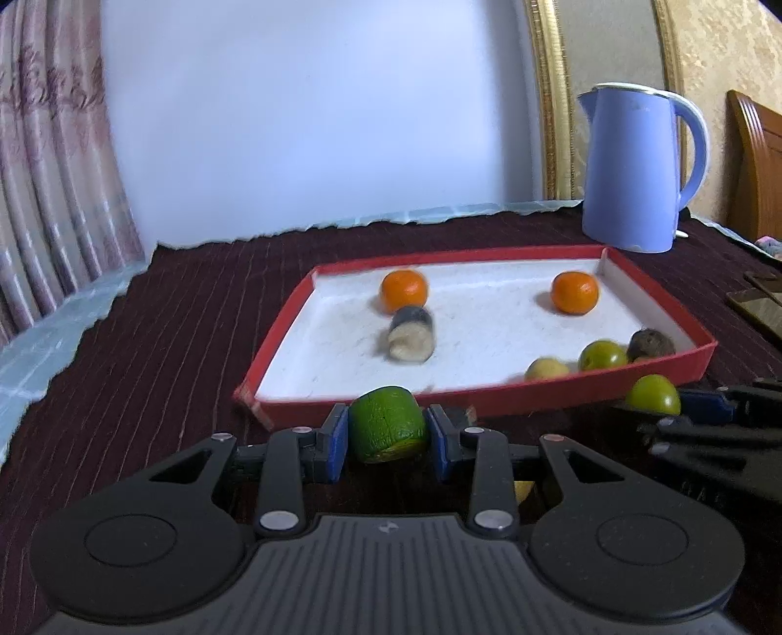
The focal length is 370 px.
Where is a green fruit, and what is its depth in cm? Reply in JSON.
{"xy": [386, 422], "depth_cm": 13.3}
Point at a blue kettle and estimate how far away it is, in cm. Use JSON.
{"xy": [634, 201], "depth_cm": 38.8}
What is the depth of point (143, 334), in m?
0.366
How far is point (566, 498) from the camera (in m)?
0.062
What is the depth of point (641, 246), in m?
0.406
